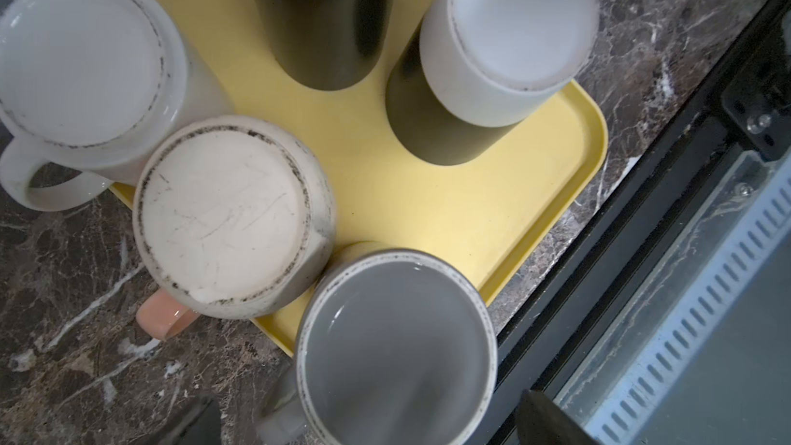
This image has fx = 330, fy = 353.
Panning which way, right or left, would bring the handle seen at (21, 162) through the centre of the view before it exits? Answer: left
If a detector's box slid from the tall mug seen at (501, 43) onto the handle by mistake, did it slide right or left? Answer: left
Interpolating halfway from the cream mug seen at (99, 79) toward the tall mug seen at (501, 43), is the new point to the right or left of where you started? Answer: right
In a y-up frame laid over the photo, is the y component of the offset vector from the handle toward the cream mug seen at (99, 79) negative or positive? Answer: positive
